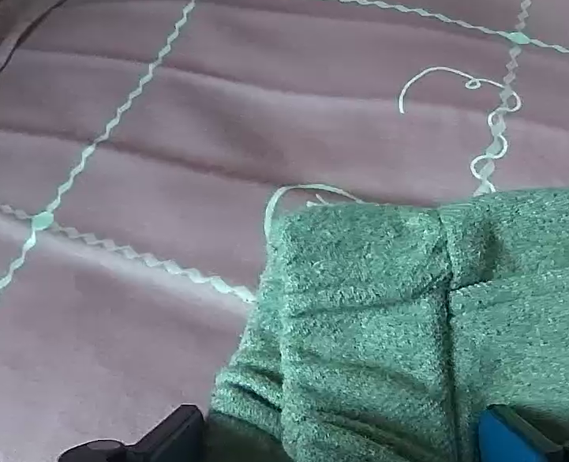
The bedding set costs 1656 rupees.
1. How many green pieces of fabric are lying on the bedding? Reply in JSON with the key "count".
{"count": 1}
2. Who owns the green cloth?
Can't tell from the photo.
3. Where along the depth axis is the pink quilted bedspread at [264, 61], counting from the camera? Round it.
Approximately 10 in.
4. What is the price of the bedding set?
The bedding set costs 1656 rupees.
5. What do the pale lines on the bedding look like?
They are wavy, braid-like lines that cross each other to form a grid.
